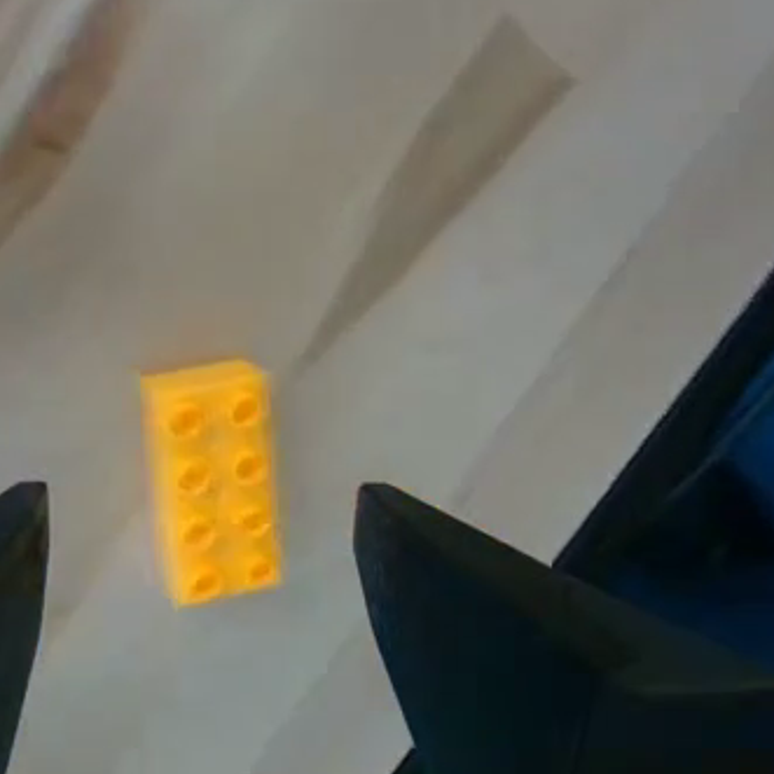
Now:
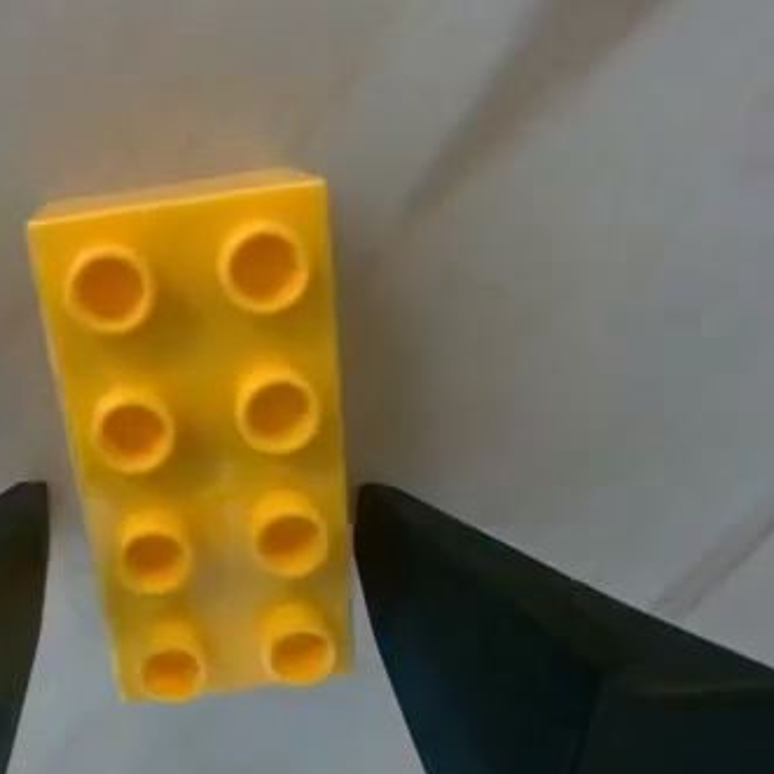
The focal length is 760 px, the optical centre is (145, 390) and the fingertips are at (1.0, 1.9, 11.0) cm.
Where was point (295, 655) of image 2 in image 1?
[258, 574]
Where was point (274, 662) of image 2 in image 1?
[250, 578]
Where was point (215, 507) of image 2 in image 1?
[223, 510]
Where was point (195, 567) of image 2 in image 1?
[215, 537]
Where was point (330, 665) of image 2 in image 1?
[272, 577]
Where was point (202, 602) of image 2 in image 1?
[218, 552]
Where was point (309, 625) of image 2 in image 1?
[263, 559]
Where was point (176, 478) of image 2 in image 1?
[207, 498]
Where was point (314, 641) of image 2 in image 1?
[265, 567]
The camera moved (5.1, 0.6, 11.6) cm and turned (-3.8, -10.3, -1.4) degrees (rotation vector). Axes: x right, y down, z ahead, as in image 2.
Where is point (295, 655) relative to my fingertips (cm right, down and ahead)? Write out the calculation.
In image 1: (258, 574)
Lens distortion: small
Without the rotation = (258, 574) rotated by (3.8, 10.3, 1.4) degrees = (396, 533)
Shift in y = 533 − 655 = -122 px
Pixels from centre = 533 − 390 = 143 px
Depth = (focal length × move down − pixels from centre × move ahead) / shift = (760 × 0.6 − 143 × 11.6) / (-122) = (456 − 1658.8) / (-122) = -1202.8 / (-122) = 9.9 cm
Right of the camera = (x − centre x) × depth / focal length = (295 − 145) × 9.9 / 760 = 2.0 cm
Down from the camera = (y − centre y) × depth / focal length = (655 − 390) × 9.9 / 760 = 3.5 cm
Offset = (right, down, depth) − fingertips = (2.0, 3.5, 9.9) − (1.0, 1.9, 11.0) = (1.0, 1.6, -1.1) cm
Between the fingers? maybe
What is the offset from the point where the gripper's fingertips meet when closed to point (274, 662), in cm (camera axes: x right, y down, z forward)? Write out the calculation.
In image 1: (250, 578)
Lens distortion: small
Without the rotation = (250, 578) rotated by (3.8, 10.3, 1.4) degrees = (388, 536)
Shift in y = 536 − 662 = -126 px
Pixels from centre = 536 − 390 = 146 px
Depth = (focal length × move down − pixels from centre × move ahead) / shift = (760 × 0.6 − 146 × 11.6) / (-126) = (456 − 1693.6) / (-126) = -1237.6 / (-126) = 9.8 cm
Right of the camera = (x − centre x) × depth / focal length = (274 − 145) × 9.8 / 760 = 1.7 cm
Down from the camera = (y − centre y) × depth / focal length = (662 − 390) × 9.8 / 760 = 3.5 cm
Offset = (right, down, depth) − fingertips = (1.7, 3.5, 9.8) − (1.0, 1.9, 11.0) = (0.7, 1.6, -1.2) cm
Between the fingers? maybe
